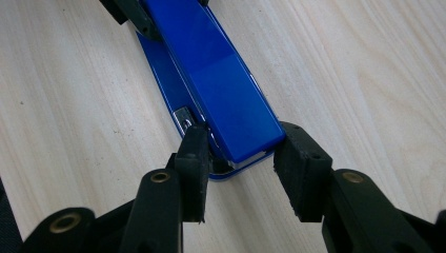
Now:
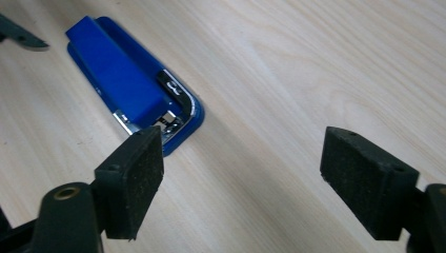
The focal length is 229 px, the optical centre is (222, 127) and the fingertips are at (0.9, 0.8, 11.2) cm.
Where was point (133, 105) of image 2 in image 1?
[237, 139]
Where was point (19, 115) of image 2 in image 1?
[46, 72]
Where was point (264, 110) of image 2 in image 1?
[350, 159]
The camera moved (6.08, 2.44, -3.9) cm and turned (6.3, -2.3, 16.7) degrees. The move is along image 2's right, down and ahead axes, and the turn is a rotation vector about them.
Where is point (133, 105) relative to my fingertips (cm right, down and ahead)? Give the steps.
Same point in image 1: (237, 139)
Lens distortion: small
With the camera's turn undone = (237, 139) rotated by (-6.3, 2.3, -16.7) degrees = (253, 158)
Disparity in x = 253 - 133 = 120 px
Pixels from centre = 253 - 222 = 31 px
Depth = (focal length · move right - pixels from centre · move ahead) / disparity = (229 · 6.08 - 31 · (-3.9)) / 120 = (1392.32 - (-120.9)) / 120 = 1513.22 / 120 = 12.6 cm
Right of the camera = (x - centre x) · depth / focal length = (133 - 222) · 12.6 / 229 = -4.9 cm
Down from the camera = (y - centre y) · depth / focal length = (105 - 127) · 12.6 / 229 = -1.2 cm
From the fingertips = (right, down, depth) - fingertips = (-4.9, -1.2, 12.6) - (0.9, 0.8, 11.2) = (-5.8, -2.0, 1.4) cm
Between the fingers? no
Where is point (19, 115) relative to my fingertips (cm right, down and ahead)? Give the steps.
Same point in image 1: (46, 72)
Lens distortion: small
With the camera's turn undone = (46, 72) rotated by (-6.3, 2.3, -16.7) degrees = (57, 148)
Disparity in x = 57 - 19 = 38 px
Pixels from centre = 57 - 222 = -165 px
Depth = (focal length · move right - pixels from centre · move ahead) / disparity = (229 · 6.08 - (-165) · (-3.9)) / 38 = (1392.32 - 643.5) / 38 = 748.82 / 38 = 19.7 cm
Right of the camera = (x - centre x) · depth / focal length = (19 - 222) · 19.7 / 229 = -17.5 cm
Down from the camera = (y - centre y) · depth / focal length = (115 - 127) · 19.7 / 229 = -1.0 cm
From the fingertips = (right, down, depth) - fingertips = (-17.5, -1.0, 19.7) - (0.9, 0.8, 11.2) = (-18.4, -1.8, 8.5) cm
Between the fingers? no
